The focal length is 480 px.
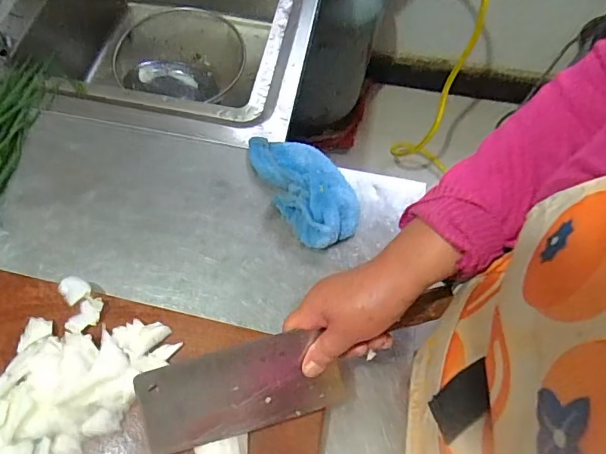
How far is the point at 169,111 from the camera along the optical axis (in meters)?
0.69

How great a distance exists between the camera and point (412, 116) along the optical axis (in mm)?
1665

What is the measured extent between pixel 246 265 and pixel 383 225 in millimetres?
183

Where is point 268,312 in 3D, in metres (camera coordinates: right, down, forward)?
(-0.043, 0.100, 0.564)

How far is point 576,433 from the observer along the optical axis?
0.22 m

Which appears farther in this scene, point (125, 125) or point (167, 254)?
point (125, 125)

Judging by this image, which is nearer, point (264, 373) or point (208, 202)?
point (264, 373)

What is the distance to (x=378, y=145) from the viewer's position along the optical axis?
1.60 meters

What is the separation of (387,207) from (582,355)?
0.42 meters

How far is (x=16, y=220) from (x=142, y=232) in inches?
6.49

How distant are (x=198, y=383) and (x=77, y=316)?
0.17 meters

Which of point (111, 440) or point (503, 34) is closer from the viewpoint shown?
point (111, 440)

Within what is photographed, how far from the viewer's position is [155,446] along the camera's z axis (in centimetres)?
42.8

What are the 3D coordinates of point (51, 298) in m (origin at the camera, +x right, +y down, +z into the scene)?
(-0.284, 0.081, 0.508)

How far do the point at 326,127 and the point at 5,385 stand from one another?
1.26 metres

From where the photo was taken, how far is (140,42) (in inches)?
38.48

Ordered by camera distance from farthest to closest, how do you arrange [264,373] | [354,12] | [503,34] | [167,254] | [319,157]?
[503,34] → [354,12] → [319,157] → [167,254] → [264,373]

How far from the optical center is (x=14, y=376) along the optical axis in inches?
17.68

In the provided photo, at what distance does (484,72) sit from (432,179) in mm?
460

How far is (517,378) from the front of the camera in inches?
10.17

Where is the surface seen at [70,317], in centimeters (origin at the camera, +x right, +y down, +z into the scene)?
(-25.8, 10.1, 50.3)

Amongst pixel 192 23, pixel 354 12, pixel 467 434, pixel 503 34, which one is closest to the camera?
pixel 467 434

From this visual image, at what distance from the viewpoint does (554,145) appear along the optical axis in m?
0.38
